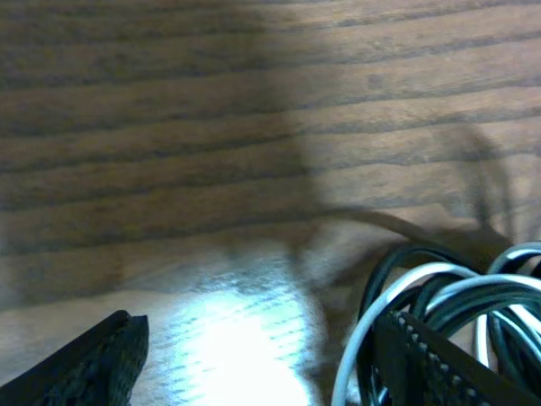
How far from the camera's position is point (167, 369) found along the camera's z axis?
116 mm

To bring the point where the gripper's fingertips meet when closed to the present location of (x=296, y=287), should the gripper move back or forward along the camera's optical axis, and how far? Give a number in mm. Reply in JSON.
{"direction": "forward", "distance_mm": 29}

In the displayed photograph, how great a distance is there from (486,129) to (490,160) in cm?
1.2

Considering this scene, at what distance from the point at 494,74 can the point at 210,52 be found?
102mm

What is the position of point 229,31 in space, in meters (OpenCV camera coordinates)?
(-0.012, -0.052, 0.110)

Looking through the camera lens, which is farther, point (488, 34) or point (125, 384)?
point (488, 34)

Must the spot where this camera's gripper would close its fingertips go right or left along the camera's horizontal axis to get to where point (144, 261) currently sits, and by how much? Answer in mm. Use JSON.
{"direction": "left", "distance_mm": 35}

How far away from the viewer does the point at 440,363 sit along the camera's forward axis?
71 mm

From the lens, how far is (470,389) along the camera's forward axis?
0.062 metres

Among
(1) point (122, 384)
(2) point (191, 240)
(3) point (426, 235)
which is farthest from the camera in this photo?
(3) point (426, 235)

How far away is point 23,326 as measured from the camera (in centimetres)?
10.4

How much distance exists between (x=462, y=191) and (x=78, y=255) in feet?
0.433

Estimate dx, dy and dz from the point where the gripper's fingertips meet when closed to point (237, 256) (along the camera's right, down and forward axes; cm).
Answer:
(-0.8, -1.7, 2.2)

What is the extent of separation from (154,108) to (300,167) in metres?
0.048

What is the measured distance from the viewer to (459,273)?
128mm

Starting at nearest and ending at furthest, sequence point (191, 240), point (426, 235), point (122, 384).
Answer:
point (122, 384) → point (191, 240) → point (426, 235)

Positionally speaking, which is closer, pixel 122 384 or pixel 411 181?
pixel 122 384

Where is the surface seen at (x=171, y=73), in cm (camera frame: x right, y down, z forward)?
(-2.9, -3.8, 10.7)

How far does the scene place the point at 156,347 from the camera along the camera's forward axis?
0.375 feet

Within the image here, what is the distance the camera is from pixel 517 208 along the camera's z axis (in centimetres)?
14.3

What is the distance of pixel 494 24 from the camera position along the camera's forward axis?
13.2cm

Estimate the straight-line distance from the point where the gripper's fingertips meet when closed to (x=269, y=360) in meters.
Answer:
0.035

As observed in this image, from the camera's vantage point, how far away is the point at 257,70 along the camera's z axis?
0.113 m

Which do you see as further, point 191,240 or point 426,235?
point 426,235

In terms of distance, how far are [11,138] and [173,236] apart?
0.052m

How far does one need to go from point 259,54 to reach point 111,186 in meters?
0.060

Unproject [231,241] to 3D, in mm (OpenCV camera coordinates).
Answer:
(-12, 12, 116)
